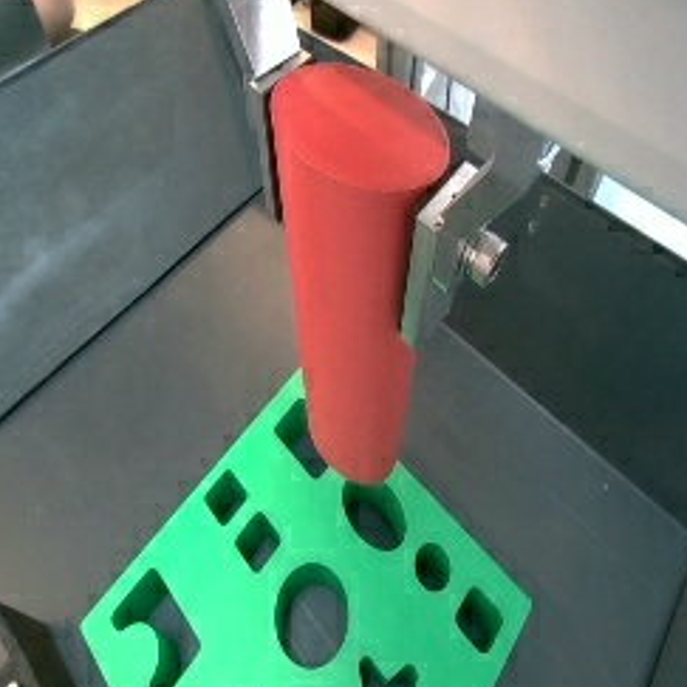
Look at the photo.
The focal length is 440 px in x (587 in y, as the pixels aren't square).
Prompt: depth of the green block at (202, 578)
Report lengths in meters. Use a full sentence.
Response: The green block at (202, 578) has a depth from the camera of 0.322 meters.

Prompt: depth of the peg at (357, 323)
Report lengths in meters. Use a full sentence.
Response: The peg at (357, 323) has a depth from the camera of 0.143 meters.

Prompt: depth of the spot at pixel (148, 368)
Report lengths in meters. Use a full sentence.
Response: The spot at pixel (148, 368) has a depth from the camera of 0.461 meters.

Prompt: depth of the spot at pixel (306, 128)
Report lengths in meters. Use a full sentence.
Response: The spot at pixel (306, 128) has a depth from the camera of 0.121 meters.

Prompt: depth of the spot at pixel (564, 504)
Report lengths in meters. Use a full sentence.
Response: The spot at pixel (564, 504) has a depth from the camera of 0.397 meters.

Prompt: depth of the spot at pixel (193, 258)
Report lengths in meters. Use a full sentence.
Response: The spot at pixel (193, 258) has a depth from the camera of 0.530 meters.

